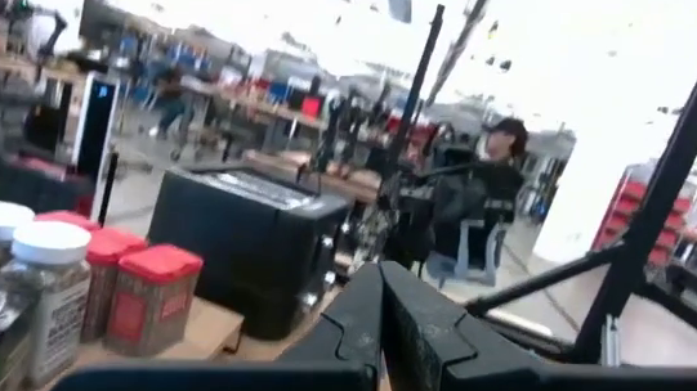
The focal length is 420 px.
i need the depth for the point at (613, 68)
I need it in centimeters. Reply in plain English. From where the picture was taken, the point at (613, 68) is about 362.9 centimeters away.
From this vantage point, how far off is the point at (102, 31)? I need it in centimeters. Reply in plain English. The point at (102, 31) lies at roughly 430.1 centimeters from the camera.
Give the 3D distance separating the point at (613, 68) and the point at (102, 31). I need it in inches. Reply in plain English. The real-world distance between the point at (613, 68) and the point at (102, 31) is approximately 193.9 inches.
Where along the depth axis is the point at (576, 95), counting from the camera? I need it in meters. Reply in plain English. Along the camera's viewing axis, the point at (576, 95) is 3.808 meters out.
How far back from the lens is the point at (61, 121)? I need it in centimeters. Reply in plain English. In this image, the depth of the point at (61, 121) is roughly 363.1 centimeters.
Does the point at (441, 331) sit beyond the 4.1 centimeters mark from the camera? yes
